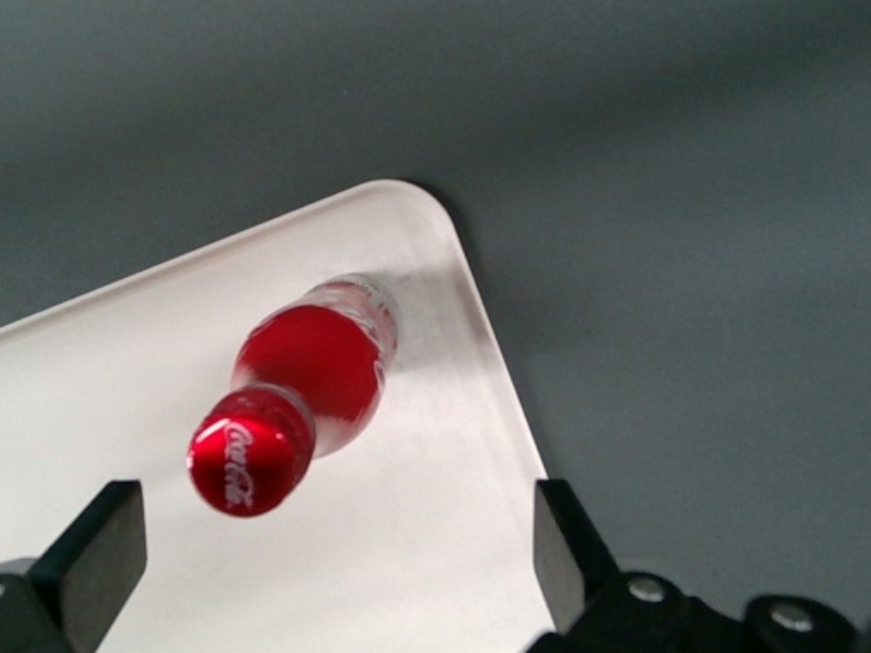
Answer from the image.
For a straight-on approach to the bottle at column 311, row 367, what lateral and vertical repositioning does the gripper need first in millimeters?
Left by 10 millimeters / up by 15 millimeters
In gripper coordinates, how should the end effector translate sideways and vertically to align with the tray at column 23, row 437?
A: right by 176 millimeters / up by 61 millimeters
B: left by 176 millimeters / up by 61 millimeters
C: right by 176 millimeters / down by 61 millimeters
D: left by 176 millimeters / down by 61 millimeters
D: left by 176 millimeters / down by 61 millimeters
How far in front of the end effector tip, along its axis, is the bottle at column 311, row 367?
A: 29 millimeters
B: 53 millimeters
B: 53 millimeters
